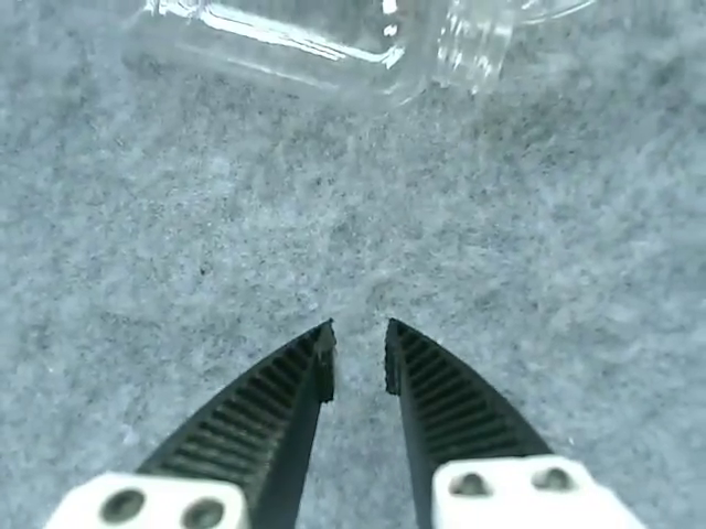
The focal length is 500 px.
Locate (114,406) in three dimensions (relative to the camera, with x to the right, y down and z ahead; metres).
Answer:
(-0.074, 0.044, 0.155)

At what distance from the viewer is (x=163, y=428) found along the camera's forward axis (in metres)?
0.152

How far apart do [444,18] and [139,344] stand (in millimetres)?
129

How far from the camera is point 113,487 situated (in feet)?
0.247

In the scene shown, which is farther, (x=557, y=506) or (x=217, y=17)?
(x=217, y=17)

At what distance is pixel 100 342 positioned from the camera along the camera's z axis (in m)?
0.155

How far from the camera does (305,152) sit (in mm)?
142

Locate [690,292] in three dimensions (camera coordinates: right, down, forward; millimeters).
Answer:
(84, 7, 124)

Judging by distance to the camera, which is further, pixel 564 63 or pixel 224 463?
pixel 564 63

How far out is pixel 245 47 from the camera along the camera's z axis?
0.475ft

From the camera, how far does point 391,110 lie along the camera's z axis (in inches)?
5.41

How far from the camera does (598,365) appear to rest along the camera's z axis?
0.421 feet

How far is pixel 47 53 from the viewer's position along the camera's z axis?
0.157m

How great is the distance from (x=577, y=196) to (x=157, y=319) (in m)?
0.124

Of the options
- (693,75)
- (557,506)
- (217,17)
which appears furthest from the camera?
(217,17)

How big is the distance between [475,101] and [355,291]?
61mm

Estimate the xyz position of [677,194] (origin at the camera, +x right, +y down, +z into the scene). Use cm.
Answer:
(8.1, -1.8, 12.4)

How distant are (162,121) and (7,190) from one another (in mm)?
59

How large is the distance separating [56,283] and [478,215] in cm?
13.1

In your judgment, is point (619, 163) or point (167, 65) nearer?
point (619, 163)

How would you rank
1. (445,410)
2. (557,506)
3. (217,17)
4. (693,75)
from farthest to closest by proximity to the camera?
(217,17) > (693,75) > (445,410) > (557,506)

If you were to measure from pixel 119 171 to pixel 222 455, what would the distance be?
0.339 feet

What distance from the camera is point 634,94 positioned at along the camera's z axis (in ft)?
0.412
